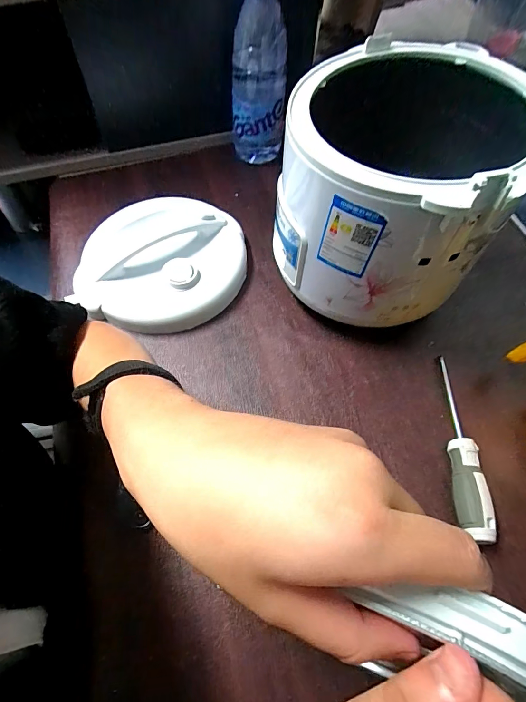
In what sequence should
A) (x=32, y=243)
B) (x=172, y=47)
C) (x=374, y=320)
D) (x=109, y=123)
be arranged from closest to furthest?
(x=374, y=320) < (x=172, y=47) < (x=32, y=243) < (x=109, y=123)

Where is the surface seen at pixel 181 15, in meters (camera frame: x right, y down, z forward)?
(-0.115, -0.450, 0.539)

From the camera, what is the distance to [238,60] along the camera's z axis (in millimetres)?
496

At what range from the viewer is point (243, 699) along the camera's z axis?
243 millimetres

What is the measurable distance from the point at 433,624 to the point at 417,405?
0.287 meters

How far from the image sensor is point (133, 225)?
461 millimetres

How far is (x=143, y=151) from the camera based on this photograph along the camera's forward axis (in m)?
0.586

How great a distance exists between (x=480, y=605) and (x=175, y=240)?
44.7cm

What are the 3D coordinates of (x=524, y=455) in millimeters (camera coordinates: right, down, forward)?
(251, 103, 370)

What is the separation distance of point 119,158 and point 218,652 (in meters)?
0.652

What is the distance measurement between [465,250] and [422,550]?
28.6cm

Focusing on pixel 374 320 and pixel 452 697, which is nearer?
pixel 452 697

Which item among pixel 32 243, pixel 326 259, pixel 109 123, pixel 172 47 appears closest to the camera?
pixel 326 259

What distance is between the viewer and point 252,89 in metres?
0.539

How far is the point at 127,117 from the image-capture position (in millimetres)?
782

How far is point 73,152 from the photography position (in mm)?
575

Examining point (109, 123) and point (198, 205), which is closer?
point (198, 205)

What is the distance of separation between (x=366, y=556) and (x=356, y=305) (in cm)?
30.1

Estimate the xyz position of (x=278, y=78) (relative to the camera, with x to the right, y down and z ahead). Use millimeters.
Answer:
(15, -343, 511)

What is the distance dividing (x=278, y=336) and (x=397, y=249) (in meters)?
0.156

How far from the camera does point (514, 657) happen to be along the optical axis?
0.119m

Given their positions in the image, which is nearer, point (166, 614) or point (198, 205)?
point (166, 614)

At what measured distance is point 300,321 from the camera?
0.436 metres
